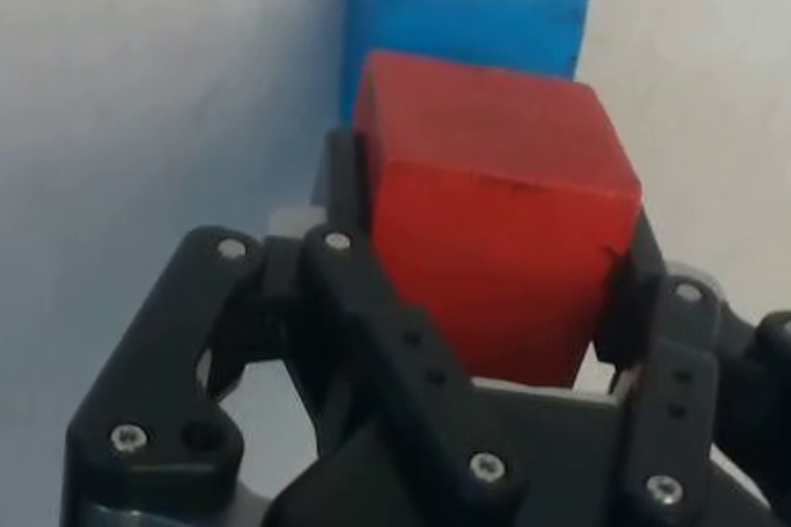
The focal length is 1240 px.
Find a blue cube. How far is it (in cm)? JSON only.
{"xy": [462, 9], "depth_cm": 28.2}
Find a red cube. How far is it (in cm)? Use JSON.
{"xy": [495, 237], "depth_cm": 21.1}
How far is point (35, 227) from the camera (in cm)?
35.9
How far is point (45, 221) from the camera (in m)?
0.36
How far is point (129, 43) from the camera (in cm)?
33.1
